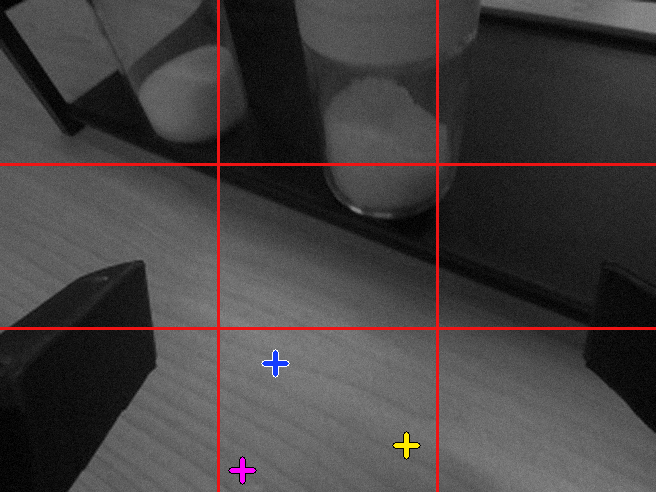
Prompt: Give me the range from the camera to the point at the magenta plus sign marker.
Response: Along the camera's viewing axis, the point at the magenta plus sign marker is 15.6 cm out.

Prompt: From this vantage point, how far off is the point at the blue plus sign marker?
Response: The distance from the camera to the point at the blue plus sign marker is 17.8 cm.

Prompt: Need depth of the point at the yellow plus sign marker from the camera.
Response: The point at the yellow plus sign marker sits 15.6 cm from the camera.

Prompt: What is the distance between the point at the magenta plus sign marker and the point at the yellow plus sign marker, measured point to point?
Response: The actual distance between the point at the magenta plus sign marker and the point at the yellow plus sign marker is close to 5.8 cm.

